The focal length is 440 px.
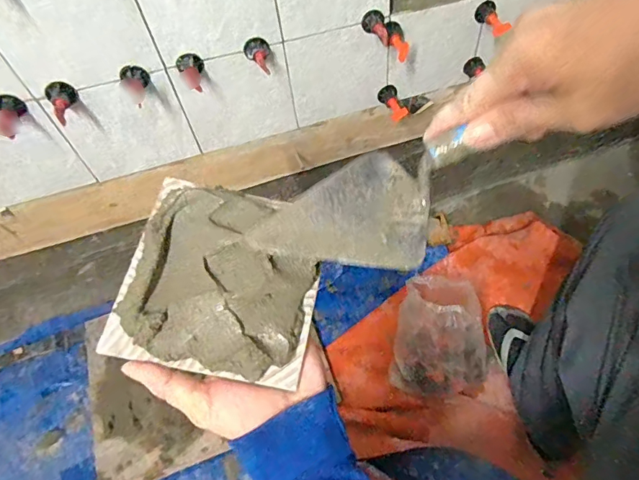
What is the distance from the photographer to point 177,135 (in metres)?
0.64

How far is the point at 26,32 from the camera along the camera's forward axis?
0.48 meters

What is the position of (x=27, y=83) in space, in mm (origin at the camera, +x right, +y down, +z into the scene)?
(-334, -180, 523)

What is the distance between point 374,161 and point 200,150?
396 mm

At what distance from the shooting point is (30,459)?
855mm

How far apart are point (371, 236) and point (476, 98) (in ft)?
0.40

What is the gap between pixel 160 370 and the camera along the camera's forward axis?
33.7 centimetres

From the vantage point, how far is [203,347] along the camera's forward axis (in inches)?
13.13

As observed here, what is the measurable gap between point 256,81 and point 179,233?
32.2 centimetres

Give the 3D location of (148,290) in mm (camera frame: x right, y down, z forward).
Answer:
(-126, 37, 342)

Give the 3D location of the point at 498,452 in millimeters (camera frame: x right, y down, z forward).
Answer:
(315, 369, 769)

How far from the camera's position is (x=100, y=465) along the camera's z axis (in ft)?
2.69

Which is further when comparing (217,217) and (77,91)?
(77,91)

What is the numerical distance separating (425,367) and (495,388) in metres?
0.14

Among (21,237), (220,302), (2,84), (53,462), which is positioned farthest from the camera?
(53,462)

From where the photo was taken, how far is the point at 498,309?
2.926 ft

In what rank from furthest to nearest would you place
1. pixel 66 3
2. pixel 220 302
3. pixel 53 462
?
1. pixel 53 462
2. pixel 66 3
3. pixel 220 302

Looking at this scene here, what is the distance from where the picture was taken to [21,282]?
0.82 m

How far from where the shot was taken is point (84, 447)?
2.789 feet

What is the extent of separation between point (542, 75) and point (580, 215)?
922mm

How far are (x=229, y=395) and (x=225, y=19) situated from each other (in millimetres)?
426

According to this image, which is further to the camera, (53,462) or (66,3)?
(53,462)

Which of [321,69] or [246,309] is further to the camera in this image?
[321,69]
